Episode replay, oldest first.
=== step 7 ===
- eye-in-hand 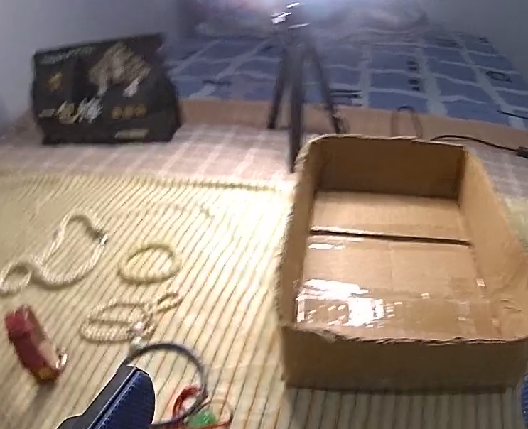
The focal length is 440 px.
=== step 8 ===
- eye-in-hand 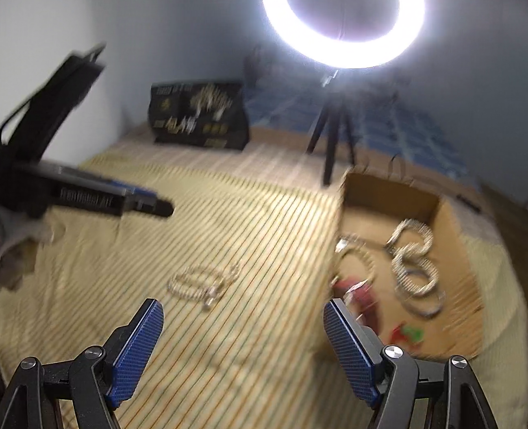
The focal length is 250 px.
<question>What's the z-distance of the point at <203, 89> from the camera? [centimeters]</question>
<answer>~47.7 centimetres</answer>
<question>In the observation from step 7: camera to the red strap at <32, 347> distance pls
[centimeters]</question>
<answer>~26.2 centimetres</answer>
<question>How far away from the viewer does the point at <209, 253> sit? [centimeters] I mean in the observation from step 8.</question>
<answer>~30.1 centimetres</answer>
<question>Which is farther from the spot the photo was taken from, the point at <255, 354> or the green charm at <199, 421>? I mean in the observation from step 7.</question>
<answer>The point at <255, 354></answer>
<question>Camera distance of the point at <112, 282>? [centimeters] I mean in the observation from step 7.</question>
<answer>~37.1 centimetres</answer>
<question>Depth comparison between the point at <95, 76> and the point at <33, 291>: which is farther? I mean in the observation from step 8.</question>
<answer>The point at <33, 291></answer>
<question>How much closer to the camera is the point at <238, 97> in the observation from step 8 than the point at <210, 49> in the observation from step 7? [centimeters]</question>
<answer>68.2 centimetres</answer>
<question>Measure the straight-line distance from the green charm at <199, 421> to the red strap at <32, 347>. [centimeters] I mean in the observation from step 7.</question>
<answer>~12.6 centimetres</answer>
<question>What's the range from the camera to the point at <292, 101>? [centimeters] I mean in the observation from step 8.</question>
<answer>~95.0 centimetres</answer>
